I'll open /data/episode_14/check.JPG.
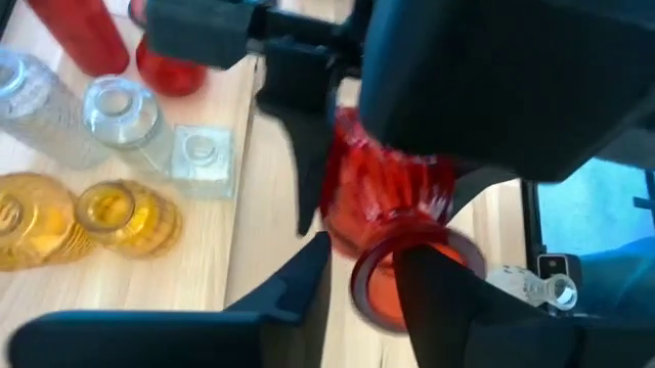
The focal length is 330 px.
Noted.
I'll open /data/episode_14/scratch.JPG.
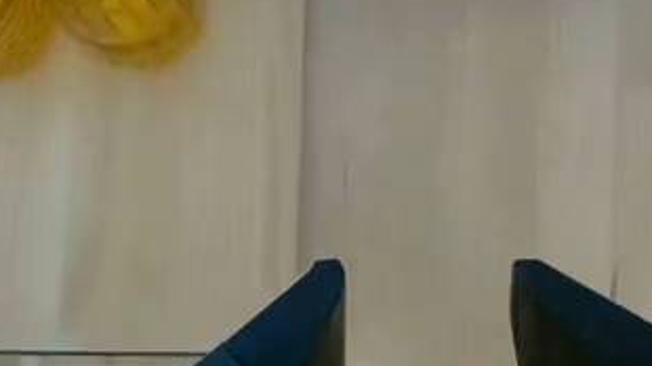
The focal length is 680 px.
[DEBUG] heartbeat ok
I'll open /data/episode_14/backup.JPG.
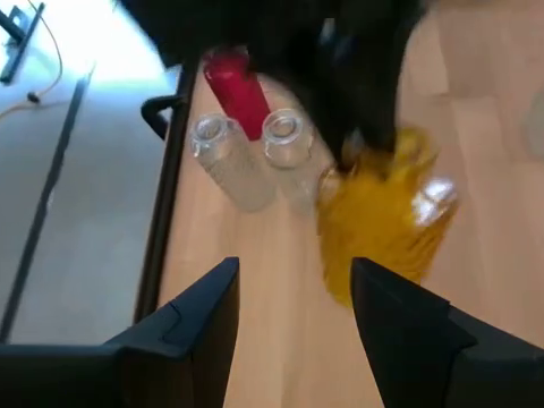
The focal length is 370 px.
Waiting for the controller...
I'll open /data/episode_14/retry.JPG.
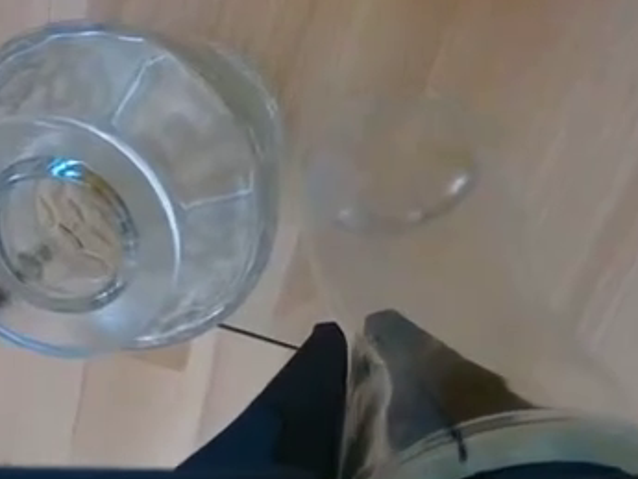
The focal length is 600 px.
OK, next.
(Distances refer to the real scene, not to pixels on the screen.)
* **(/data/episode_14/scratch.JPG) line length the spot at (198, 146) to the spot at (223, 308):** 79 mm.
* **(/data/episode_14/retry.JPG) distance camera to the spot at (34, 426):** 291 mm.
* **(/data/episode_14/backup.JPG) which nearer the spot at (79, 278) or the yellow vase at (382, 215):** The yellow vase at (382, 215).
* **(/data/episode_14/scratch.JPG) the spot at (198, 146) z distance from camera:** 336 mm.
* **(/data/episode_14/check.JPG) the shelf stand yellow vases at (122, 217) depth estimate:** 231 mm.
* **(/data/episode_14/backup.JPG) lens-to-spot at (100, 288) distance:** 1490 mm.
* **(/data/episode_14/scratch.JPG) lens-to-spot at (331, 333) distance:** 81 mm.
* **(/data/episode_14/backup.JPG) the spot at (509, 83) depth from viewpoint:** 473 mm.
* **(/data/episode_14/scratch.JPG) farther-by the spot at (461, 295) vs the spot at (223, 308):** 60 mm.
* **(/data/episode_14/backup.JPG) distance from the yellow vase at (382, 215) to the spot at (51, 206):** 1971 mm.
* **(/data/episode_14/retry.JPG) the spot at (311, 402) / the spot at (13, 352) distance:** 251 mm.
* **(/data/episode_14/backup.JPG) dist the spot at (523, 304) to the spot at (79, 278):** 1608 mm.
